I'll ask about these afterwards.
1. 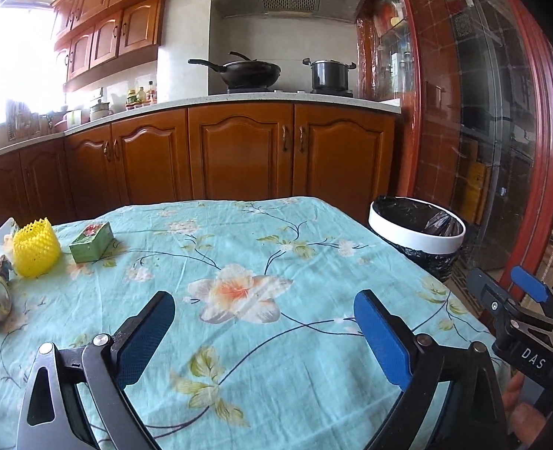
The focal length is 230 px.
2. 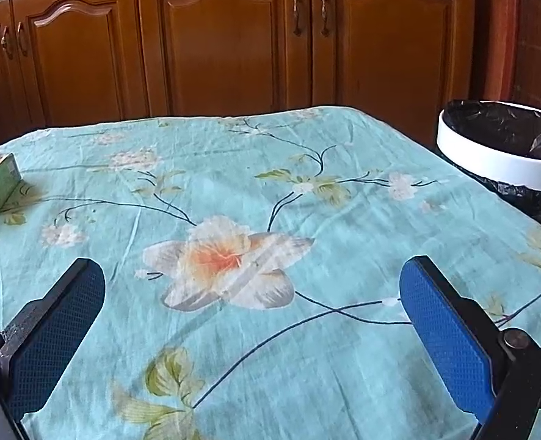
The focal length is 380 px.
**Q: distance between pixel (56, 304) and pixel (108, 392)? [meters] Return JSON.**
{"value_m": 0.095}

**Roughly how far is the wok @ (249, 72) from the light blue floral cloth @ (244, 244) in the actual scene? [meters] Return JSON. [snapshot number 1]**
{"value_m": 0.990}

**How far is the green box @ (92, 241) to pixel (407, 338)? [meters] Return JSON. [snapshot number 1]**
{"value_m": 0.364}

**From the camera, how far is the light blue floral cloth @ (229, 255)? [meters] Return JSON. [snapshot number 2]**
{"value_m": 0.250}

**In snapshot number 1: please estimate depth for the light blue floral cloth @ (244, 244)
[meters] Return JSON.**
{"value_m": 0.327}

